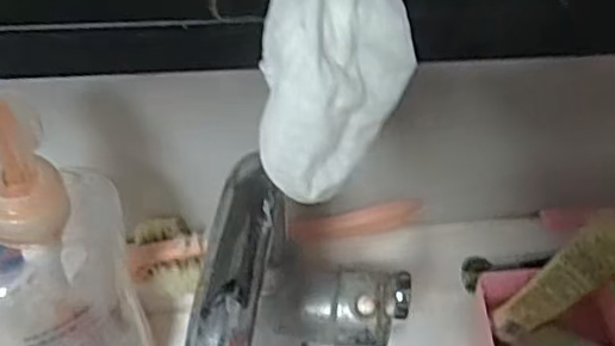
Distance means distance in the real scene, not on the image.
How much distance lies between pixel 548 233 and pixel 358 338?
0.16 meters

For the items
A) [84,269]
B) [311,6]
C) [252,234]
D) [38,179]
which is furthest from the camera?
[84,269]

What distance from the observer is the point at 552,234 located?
1.566 ft

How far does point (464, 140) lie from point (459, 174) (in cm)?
2.4

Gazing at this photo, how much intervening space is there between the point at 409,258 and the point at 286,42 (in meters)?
0.30

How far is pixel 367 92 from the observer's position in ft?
0.68

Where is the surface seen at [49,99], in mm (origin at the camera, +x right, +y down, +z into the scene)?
(-135, -38, 386)

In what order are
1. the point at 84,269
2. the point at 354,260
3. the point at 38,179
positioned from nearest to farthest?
the point at 38,179, the point at 84,269, the point at 354,260

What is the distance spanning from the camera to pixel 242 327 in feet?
0.86

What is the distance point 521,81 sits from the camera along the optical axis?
474 mm

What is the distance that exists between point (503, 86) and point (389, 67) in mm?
285

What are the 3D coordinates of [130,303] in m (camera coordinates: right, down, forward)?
(-0.095, 0.070, 0.398)

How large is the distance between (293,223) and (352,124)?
25.8 centimetres

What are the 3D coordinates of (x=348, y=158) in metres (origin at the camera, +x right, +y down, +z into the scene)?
(0.012, -0.004, 0.212)

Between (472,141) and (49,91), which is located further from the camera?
(472,141)

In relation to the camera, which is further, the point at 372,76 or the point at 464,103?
the point at 464,103

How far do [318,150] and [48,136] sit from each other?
0.24 m

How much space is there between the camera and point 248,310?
0.872 ft

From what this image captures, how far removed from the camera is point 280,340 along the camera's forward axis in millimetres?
421

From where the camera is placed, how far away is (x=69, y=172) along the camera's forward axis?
0.35 meters

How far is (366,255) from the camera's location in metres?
0.47

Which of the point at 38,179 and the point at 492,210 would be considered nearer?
the point at 38,179

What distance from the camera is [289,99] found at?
0.20 meters
